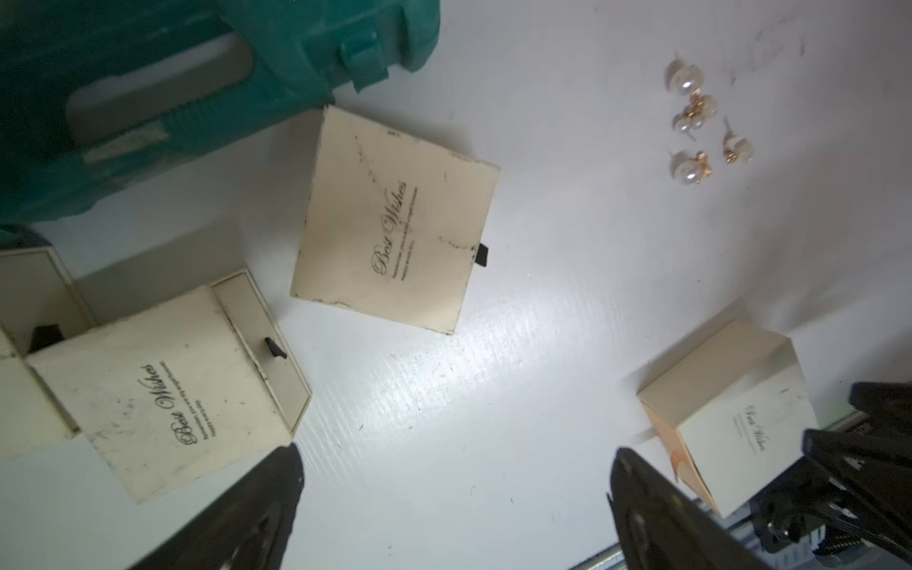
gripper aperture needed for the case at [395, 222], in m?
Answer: 0.076 meters
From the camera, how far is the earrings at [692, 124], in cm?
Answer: 18.2 centimeters
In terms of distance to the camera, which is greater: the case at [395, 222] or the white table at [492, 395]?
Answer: the white table
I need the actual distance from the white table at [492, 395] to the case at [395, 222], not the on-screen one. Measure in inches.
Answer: 4.9 inches
